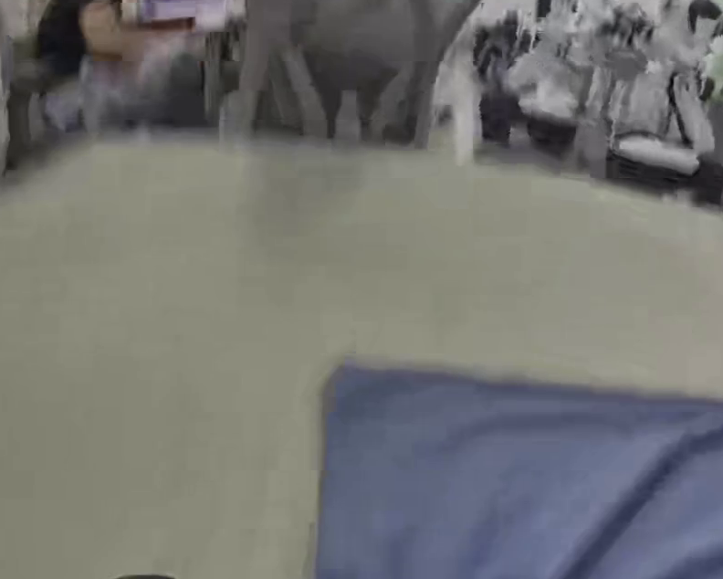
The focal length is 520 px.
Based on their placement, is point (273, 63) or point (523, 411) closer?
point (523, 411)

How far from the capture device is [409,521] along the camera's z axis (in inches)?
11.19

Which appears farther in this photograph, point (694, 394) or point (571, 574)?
point (694, 394)

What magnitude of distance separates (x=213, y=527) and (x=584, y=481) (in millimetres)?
238

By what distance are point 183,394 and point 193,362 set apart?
4.1cm

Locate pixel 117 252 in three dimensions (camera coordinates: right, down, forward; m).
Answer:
(-0.293, -0.050, 0.586)

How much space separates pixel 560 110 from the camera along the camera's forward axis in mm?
3370

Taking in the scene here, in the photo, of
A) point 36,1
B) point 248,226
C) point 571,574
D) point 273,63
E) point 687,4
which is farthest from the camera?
point 687,4

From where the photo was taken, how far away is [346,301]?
508mm

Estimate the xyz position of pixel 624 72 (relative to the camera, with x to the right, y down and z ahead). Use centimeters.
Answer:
(181.3, -160.3, 320.8)

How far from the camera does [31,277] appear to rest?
1.742ft

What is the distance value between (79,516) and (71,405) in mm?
110

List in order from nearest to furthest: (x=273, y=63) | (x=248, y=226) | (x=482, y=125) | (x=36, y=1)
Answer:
(x=248, y=226)
(x=273, y=63)
(x=36, y=1)
(x=482, y=125)

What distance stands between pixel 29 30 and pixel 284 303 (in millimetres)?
2120

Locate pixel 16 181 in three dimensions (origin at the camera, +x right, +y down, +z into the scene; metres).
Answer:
(-0.665, -0.225, 0.864)

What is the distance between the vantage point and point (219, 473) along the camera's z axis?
0.311 m

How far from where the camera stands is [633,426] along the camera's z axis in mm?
351

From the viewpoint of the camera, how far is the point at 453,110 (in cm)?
431.3

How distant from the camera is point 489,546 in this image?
268 millimetres

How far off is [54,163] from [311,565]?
40.19 inches

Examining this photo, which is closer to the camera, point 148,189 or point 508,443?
point 508,443

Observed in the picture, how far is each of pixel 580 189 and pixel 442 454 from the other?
78.4cm

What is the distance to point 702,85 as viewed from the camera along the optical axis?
7.910 feet
